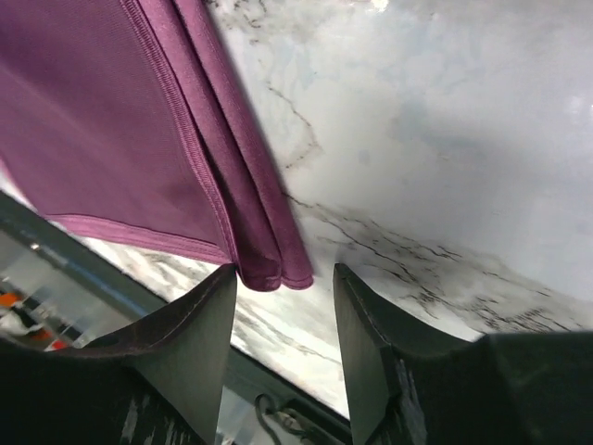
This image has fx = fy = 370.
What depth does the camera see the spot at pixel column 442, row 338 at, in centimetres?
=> The spot at pixel column 442, row 338 sits about 7 centimetres away.
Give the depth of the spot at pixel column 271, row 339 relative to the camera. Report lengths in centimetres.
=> I'd say 24 centimetres.
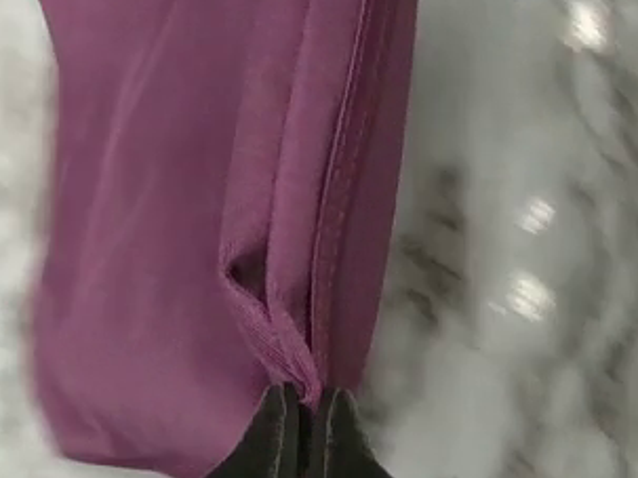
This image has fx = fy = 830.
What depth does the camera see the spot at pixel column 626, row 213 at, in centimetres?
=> The spot at pixel column 626, row 213 sits about 30 centimetres away.
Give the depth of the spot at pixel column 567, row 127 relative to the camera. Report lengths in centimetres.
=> I'd say 31 centimetres.
